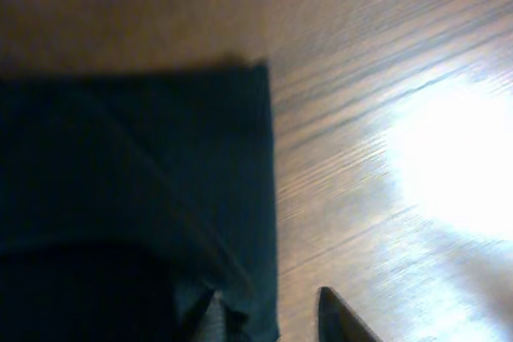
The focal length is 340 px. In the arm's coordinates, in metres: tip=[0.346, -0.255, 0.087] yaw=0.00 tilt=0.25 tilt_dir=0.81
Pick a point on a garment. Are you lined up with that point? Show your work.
Garment: pixel (121, 159)
Going straight down, the gripper lands at: (242, 204)
Offset right in the image ≈ -0.059 m
Offset up in the image ≈ 0.026 m
Image right, in the arm's axes = (cos(yaw), sin(yaw)) = (cos(0.00), sin(0.00)) = (1.000, 0.000)
Image up, in the arm's axes = (-sin(yaw), cos(yaw)) = (0.000, 1.000)
Move = offset right × image right + offset up × image up = -0.059 × (1.000, 0.000) + 0.026 × (0.000, 1.000) = (-0.059, 0.026) m
New position = tip + move = (0.346, -0.255) + (-0.059, 0.026) = (0.287, -0.229) m
Length of the move = √((-0.059)² + 0.026²) = 0.064 m
Lined up (within 0.02 m)? 0.064 ≥ 0.02, so no
